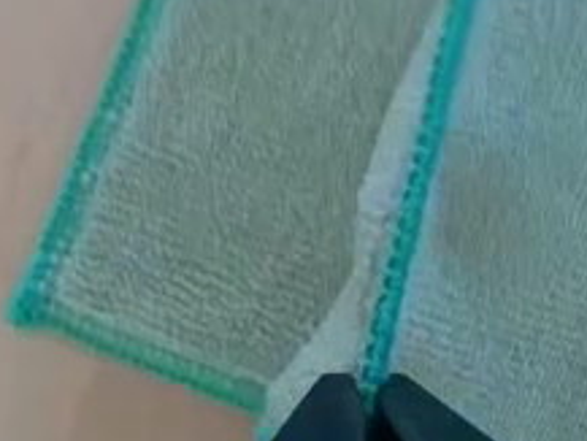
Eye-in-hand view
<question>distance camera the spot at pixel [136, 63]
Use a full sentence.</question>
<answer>The camera sees the spot at pixel [136, 63] at a depth of 151 millimeters.</answer>
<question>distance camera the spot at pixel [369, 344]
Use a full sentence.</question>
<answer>The camera sees the spot at pixel [369, 344] at a depth of 148 millimeters.</answer>
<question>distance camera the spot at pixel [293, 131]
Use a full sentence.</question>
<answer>The camera sees the spot at pixel [293, 131] at a depth of 151 millimeters.</answer>
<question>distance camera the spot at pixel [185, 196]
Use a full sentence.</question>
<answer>The camera sees the spot at pixel [185, 196] at a depth of 151 millimeters.</answer>
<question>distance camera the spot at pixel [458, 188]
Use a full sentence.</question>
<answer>The camera sees the spot at pixel [458, 188] at a depth of 151 millimeters.</answer>
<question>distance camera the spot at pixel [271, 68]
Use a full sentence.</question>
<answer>The camera sees the spot at pixel [271, 68] at a depth of 151 millimeters.</answer>
